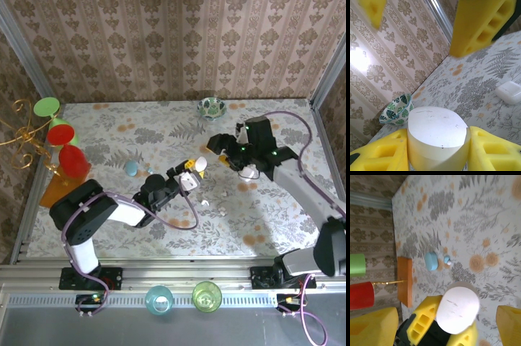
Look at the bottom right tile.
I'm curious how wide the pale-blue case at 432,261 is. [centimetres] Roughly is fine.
4 centimeters

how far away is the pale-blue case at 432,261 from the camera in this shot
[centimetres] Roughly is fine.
42 centimeters

